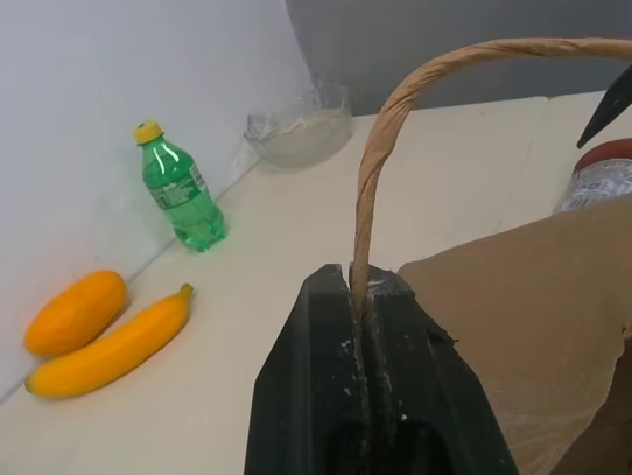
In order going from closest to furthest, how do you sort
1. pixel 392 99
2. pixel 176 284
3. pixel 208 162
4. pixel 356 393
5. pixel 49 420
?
pixel 356 393 < pixel 392 99 < pixel 49 420 < pixel 176 284 < pixel 208 162

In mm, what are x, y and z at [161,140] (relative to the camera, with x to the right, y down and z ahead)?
(-175, -110, 520)

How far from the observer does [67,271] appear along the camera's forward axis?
51.2 centimetres

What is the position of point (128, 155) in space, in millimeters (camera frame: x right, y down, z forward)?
(-232, -101, 566)

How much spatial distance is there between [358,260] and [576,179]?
34.8 cm

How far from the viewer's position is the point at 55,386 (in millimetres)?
420

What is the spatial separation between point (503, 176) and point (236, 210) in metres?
0.344

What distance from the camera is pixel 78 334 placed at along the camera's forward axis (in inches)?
18.61

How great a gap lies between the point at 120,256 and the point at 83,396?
18.9cm

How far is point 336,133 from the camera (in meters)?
0.673

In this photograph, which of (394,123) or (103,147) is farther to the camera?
(103,147)

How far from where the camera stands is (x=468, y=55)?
0.256 feet

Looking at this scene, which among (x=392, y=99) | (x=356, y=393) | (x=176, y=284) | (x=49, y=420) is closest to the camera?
(x=356, y=393)

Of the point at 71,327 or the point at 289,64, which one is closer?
the point at 71,327

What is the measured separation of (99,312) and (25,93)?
0.242m

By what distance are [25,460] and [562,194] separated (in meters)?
0.527

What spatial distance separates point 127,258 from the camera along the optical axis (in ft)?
1.882

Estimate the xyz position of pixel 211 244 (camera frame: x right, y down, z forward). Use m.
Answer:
(-0.131, 0.009, 0.577)

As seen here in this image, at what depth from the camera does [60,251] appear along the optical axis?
505 mm

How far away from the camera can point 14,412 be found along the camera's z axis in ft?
1.448

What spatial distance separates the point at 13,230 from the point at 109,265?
0.114 metres

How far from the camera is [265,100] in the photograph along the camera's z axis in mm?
756

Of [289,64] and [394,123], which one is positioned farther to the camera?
[289,64]
